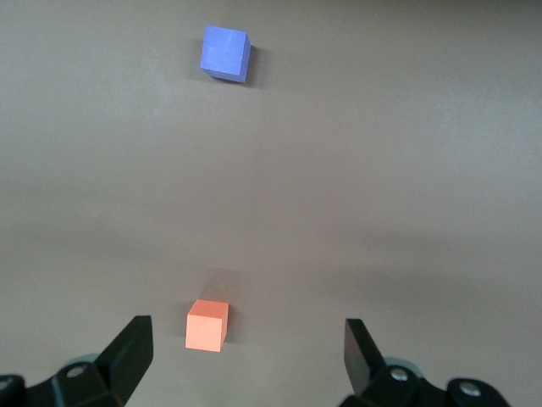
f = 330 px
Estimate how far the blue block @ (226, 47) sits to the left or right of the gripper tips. Left: 2.1 in.
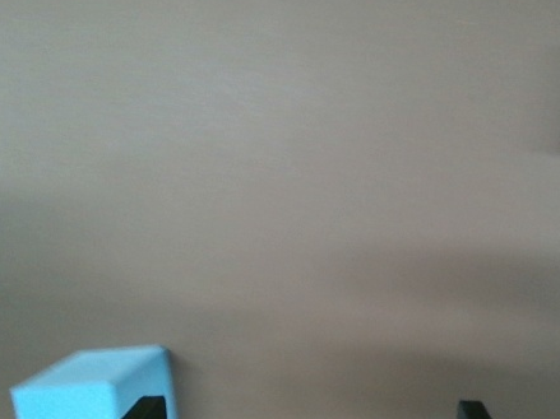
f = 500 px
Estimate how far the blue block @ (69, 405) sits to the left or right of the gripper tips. Left: 5.7 in.
